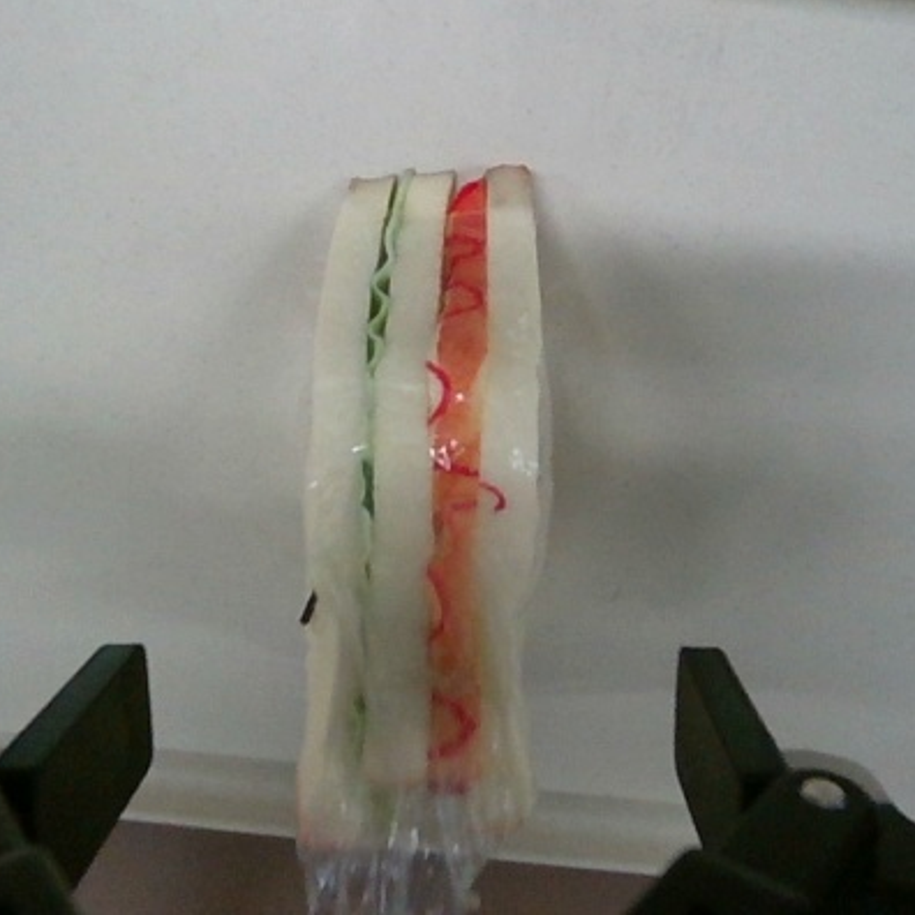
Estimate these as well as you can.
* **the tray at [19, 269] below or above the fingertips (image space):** Above.
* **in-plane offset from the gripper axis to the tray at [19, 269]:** Left by 4 in and up by 3 in.
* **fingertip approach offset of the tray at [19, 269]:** 3 in.
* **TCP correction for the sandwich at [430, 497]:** Right by 0 in and up by 1 in.
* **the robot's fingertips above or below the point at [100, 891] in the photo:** Above.
